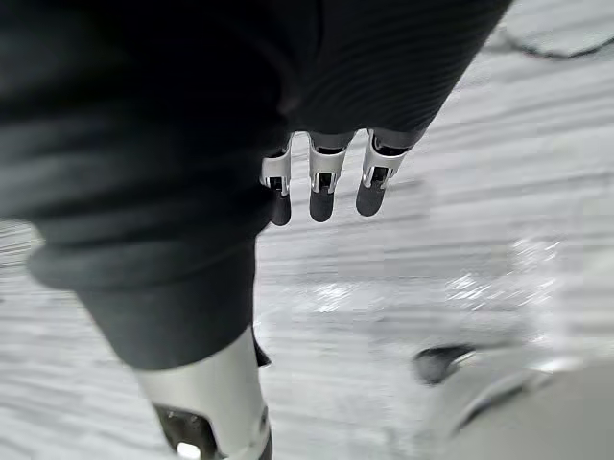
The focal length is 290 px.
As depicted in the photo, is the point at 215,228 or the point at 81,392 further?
the point at 81,392

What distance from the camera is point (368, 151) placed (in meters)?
0.151

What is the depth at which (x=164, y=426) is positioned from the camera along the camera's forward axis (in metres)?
0.068

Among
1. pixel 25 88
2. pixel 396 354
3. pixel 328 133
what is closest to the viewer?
pixel 25 88

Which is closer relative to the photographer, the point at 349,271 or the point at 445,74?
the point at 445,74

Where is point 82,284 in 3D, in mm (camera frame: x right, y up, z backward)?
(-38, -7, -51)

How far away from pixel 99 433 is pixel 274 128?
0.998 meters

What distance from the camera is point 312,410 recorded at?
55.5 cm

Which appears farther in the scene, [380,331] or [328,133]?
[380,331]

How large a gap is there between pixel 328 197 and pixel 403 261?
0.390 meters

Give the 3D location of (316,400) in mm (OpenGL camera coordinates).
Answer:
(32, -305, -556)

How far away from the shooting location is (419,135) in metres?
0.117

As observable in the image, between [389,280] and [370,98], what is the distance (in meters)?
0.496

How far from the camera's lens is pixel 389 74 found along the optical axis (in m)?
0.069

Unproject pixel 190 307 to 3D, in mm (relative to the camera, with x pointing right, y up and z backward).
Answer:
(-21, -13, -56)

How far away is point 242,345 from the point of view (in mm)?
67

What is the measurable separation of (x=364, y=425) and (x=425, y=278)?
0.284m

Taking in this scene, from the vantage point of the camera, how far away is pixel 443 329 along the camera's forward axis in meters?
0.495

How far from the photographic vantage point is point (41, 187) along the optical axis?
4.4 cm

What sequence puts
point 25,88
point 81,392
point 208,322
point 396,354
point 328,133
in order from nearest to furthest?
point 25,88 < point 208,322 < point 328,133 < point 396,354 < point 81,392

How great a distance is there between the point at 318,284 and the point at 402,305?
161 millimetres

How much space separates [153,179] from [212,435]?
0.058m

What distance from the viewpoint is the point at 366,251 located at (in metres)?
0.558
